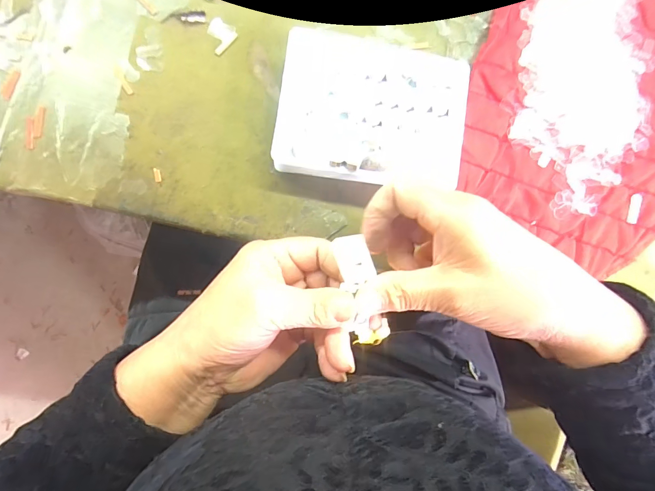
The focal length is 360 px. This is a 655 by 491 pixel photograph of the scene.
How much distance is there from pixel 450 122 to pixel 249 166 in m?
0.15

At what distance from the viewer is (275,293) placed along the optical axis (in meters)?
0.19

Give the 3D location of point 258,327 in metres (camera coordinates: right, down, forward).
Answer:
(-0.036, 0.043, 0.187)

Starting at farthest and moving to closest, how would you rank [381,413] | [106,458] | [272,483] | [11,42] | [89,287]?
[89,287], [11,42], [106,458], [381,413], [272,483]

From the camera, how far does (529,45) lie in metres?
0.29

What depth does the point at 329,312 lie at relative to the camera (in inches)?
7.56

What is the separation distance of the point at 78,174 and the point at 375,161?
20.6cm

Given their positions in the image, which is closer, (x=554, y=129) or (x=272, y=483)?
(x=272, y=483)

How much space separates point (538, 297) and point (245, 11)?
28.1 cm

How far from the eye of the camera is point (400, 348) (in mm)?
374

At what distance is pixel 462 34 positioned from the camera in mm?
290

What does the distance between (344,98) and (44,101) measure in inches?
8.23

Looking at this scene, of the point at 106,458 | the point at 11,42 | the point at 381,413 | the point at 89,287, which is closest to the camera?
the point at 381,413

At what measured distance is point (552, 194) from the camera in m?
0.28

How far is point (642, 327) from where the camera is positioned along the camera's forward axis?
6.75 inches

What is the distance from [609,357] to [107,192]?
31.2 cm

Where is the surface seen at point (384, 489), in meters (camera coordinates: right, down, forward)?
(0.022, 0.095, 0.139)

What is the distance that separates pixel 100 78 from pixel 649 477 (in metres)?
0.42

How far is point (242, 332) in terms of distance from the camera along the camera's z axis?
184mm

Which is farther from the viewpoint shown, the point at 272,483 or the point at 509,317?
the point at 509,317

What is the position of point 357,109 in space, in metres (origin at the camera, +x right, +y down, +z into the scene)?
(0.021, -0.093, 0.245)

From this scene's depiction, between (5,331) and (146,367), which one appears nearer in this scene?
(146,367)

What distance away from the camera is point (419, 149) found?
24.9 centimetres
